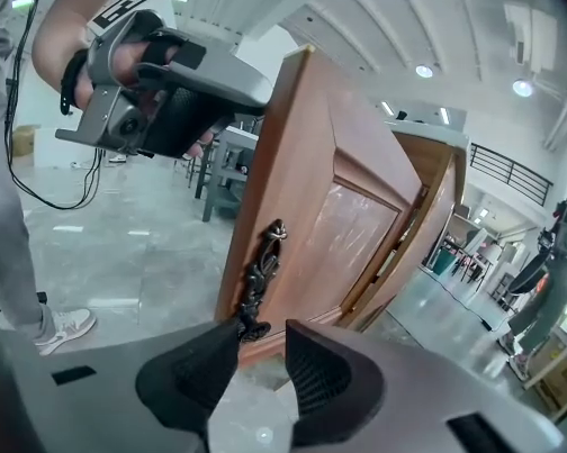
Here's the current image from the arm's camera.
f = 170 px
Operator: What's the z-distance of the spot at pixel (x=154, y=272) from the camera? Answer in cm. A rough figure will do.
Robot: 69 cm
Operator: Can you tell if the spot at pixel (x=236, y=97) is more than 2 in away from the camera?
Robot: Yes
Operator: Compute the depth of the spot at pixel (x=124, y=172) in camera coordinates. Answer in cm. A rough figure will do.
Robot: 187 cm
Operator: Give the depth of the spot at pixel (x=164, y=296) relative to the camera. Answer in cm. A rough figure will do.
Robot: 61 cm
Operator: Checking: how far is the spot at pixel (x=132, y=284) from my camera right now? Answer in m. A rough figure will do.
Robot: 0.56 m
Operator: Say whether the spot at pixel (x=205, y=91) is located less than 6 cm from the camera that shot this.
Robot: No
